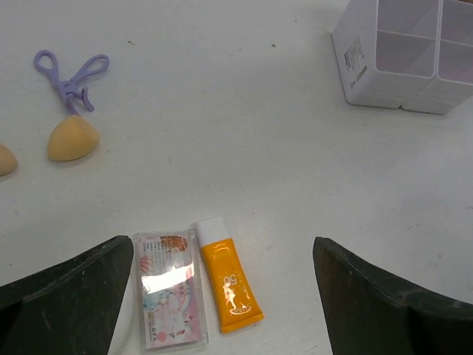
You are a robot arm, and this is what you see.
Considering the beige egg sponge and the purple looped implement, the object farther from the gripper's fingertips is the purple looped implement.
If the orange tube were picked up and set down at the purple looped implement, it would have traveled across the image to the left.
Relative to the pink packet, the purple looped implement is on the left in the image.
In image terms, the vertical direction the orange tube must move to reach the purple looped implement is up.
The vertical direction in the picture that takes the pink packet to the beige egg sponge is up.
